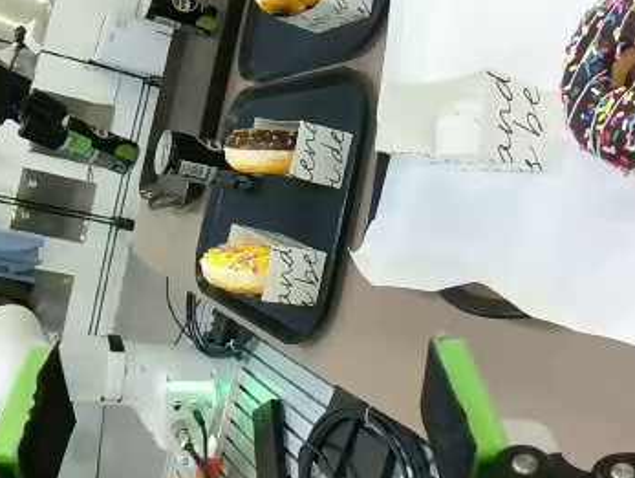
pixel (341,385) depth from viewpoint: 55.6 centimeters
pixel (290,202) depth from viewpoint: 69.3 centimeters
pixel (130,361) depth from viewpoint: 105.4 centimeters
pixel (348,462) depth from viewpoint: 75.1 centimeters
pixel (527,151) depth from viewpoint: 39.2 centimeters
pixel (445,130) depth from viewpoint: 42.0 centimeters
